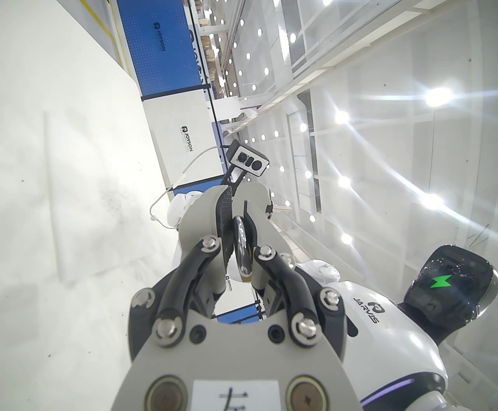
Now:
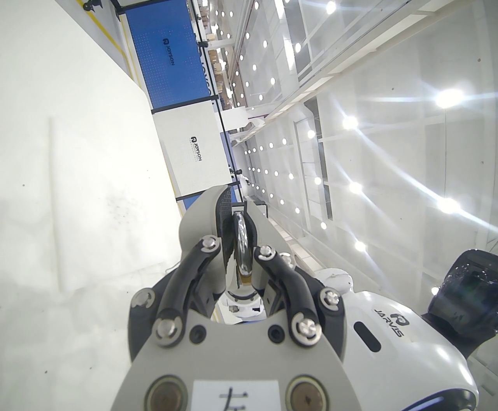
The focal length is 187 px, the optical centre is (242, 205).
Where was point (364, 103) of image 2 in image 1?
[356, 98]
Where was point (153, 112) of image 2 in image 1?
[143, 99]
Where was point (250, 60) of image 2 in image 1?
[244, 48]
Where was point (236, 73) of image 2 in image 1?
[229, 61]
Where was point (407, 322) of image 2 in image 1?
[382, 310]
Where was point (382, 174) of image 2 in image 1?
[370, 169]
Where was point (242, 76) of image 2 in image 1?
[235, 64]
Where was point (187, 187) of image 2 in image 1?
[177, 178]
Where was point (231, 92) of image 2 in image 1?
[223, 80]
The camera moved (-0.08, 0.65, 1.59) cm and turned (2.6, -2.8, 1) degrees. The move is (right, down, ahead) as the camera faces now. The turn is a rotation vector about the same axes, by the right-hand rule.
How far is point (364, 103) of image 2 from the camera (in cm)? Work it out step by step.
Match in image 1: (356, 98)
Lens distortion: too large to triangulate
Depth ≈ 357.2 cm
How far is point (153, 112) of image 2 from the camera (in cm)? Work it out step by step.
Match in image 1: (143, 99)
Lens distortion: small
Corrected for the turn = (143, 99) rotated by (-2.6, 2.8, -1) degrees = (155, 114)
Parallax in x = 155 - 153 = 2 px, too small to triangulate
Depth ≈ 295.6 cm
